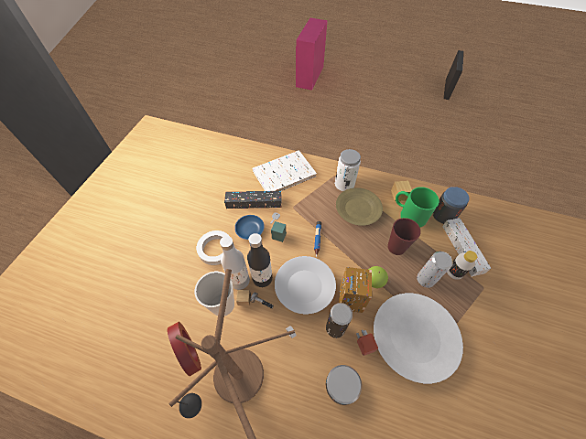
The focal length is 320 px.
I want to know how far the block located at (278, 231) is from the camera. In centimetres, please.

98.0

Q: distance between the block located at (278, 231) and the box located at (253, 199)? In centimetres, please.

16.3

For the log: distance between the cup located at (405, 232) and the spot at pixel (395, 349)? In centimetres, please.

34.3

